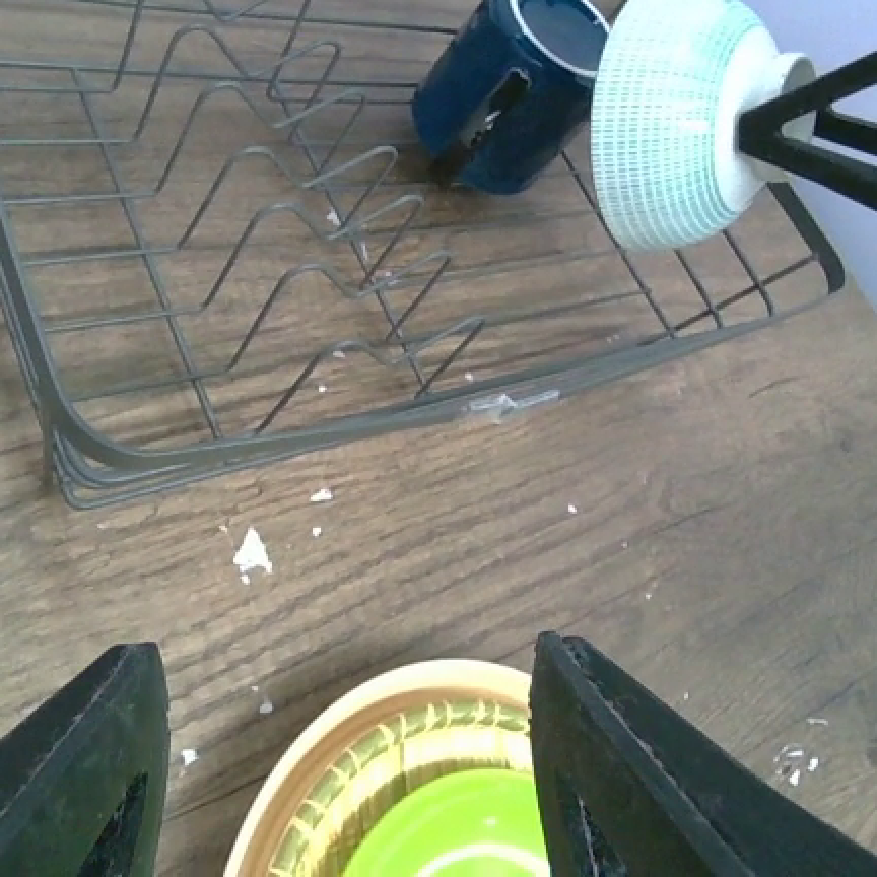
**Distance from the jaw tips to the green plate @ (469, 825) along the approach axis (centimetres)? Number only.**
11.0

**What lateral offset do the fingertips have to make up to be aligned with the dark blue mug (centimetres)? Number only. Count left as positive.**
-7.9

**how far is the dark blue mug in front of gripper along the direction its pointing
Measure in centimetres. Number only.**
35.9

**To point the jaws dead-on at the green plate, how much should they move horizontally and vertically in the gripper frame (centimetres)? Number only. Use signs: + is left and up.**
-4.2, -17.3

